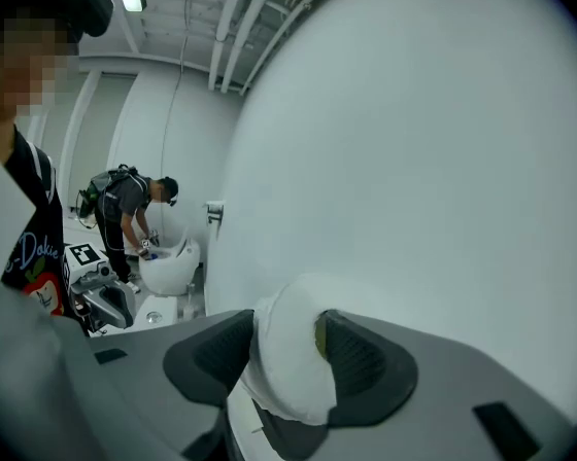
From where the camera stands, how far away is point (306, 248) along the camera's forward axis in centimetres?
23.6

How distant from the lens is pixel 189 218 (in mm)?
1524

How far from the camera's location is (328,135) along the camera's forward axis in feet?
0.735

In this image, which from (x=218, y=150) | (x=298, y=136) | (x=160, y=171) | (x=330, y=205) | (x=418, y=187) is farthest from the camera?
(x=218, y=150)

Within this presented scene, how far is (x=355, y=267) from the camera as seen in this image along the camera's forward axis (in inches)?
6.18

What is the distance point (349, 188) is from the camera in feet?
0.586

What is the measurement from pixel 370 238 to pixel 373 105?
17.0 cm

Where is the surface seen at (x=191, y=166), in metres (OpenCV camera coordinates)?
(-1.044, -0.693, 1.451)

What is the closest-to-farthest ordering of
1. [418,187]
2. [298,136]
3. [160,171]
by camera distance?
[418,187]
[298,136]
[160,171]

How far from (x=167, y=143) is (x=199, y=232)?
40.56 inches

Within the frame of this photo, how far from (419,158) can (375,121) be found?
3.12 inches

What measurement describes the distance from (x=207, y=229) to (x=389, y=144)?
71.39 inches

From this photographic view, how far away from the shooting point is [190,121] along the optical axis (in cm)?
135.1

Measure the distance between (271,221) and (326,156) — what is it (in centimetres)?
19.1

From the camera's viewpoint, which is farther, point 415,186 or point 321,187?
point 321,187

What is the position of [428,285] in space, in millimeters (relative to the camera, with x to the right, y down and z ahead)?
(110, 43, 94)

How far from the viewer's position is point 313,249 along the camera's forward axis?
22.0cm

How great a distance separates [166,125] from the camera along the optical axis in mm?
1230

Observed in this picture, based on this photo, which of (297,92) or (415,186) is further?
(297,92)

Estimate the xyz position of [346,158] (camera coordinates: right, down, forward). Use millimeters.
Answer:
(76, -94, 187)

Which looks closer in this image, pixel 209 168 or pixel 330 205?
pixel 330 205

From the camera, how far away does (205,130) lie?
57.22 inches

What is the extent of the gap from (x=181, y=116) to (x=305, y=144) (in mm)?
1912
